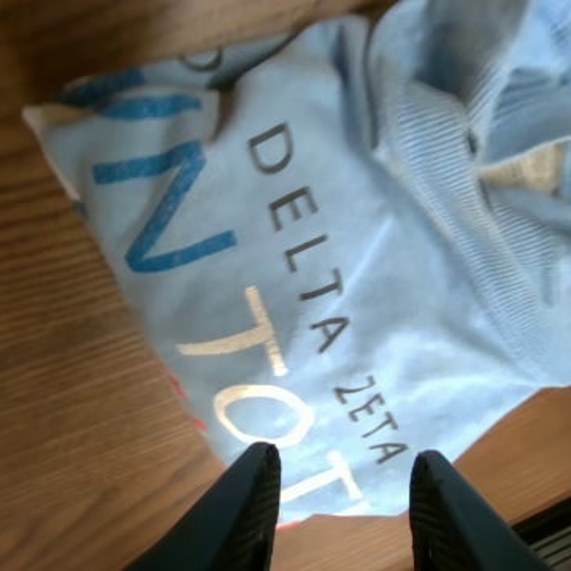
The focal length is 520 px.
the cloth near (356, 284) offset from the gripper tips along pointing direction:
0.077 m
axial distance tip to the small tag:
0.112 m
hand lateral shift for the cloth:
0.003 m right
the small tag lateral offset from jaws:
0.066 m right
